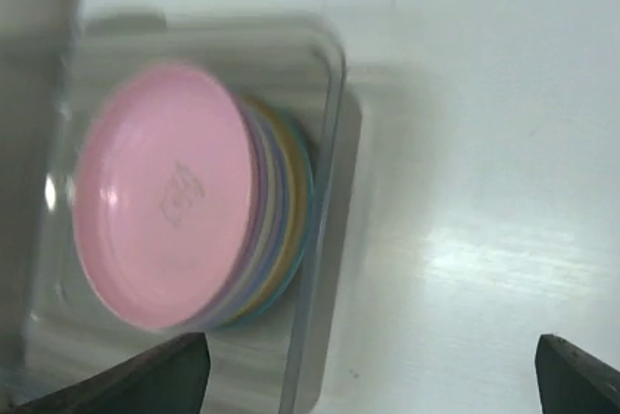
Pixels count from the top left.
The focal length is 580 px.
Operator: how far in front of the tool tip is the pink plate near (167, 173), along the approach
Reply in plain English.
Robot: 274 millimetres more.
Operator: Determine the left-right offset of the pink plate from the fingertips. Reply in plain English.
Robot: I'd say 174 millimetres left.
